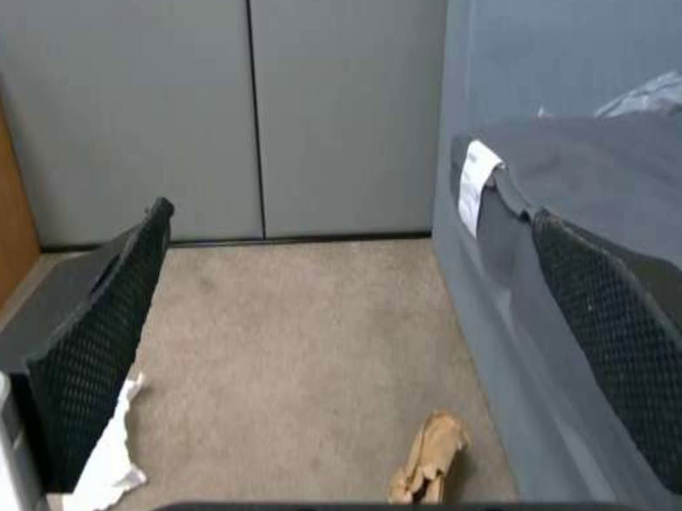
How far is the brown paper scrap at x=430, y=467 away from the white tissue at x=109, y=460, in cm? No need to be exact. 42 cm
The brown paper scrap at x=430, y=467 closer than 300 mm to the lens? no
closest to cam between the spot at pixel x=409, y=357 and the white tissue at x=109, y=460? the white tissue at x=109, y=460
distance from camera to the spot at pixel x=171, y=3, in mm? 802 mm
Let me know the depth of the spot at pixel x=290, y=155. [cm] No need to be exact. 92 cm
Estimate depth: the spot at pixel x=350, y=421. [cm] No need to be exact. 64 cm
